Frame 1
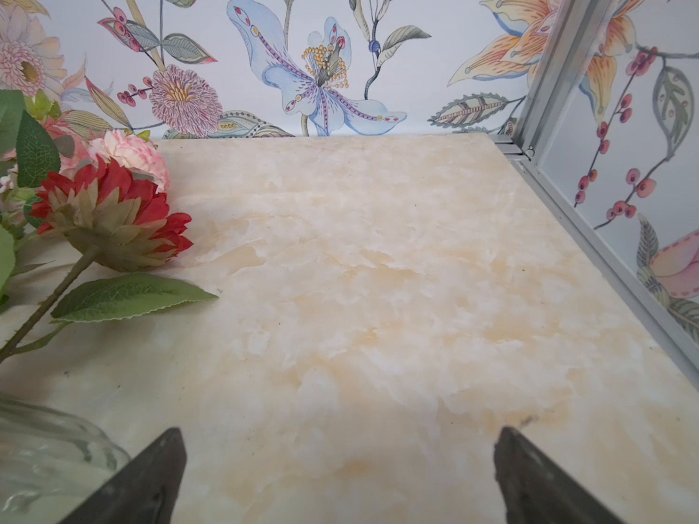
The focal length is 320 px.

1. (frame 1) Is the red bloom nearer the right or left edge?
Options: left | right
left
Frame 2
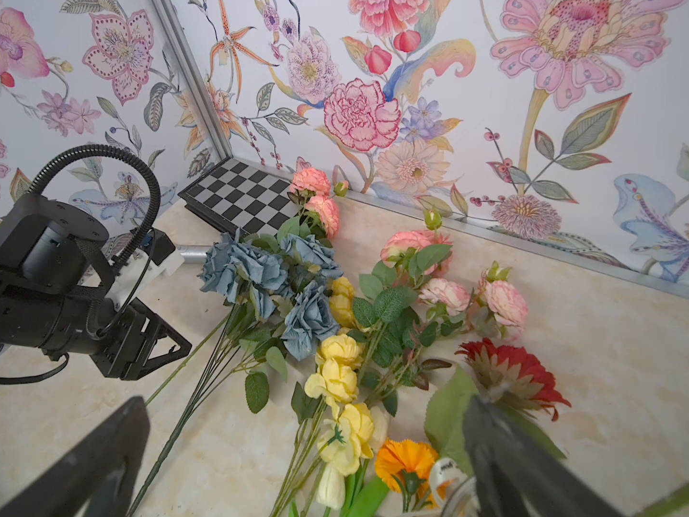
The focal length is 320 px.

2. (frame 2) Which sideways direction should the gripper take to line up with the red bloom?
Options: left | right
right
